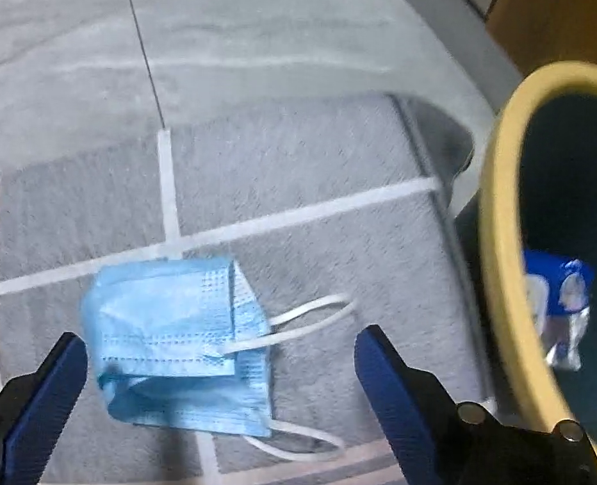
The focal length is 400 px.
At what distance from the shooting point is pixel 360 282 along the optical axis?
0.181 m

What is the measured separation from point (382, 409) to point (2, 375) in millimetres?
191

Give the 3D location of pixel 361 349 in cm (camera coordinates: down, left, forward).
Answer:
(3.1, -1.9, 11.3)

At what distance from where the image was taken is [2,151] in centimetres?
44.9

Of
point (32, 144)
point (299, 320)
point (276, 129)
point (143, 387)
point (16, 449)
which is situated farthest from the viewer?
point (32, 144)

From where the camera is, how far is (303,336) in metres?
0.174

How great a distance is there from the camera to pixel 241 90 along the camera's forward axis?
488 millimetres

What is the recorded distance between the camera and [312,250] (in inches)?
7.28

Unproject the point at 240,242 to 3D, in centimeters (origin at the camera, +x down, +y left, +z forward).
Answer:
(0.0, 2.7, 18.5)

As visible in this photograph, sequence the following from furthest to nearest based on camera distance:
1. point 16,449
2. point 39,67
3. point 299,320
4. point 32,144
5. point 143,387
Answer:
1. point 39,67
2. point 32,144
3. point 299,320
4. point 143,387
5. point 16,449

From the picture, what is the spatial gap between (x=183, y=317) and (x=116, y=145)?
12.0 centimetres

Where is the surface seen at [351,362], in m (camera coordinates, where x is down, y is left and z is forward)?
(0.053, -0.025, 0.171)

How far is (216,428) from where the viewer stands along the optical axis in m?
0.156

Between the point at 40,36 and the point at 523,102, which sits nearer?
the point at 523,102

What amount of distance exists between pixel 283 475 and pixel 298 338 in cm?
6.4

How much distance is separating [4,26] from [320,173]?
78.8 centimetres

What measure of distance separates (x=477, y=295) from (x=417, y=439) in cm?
12.8

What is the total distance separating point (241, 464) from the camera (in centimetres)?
15.5

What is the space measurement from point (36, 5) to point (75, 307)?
0.755 metres

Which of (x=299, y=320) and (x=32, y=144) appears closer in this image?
(x=299, y=320)

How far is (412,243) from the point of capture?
18.7 cm

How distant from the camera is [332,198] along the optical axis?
19.3 centimetres

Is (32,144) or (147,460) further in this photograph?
(32,144)
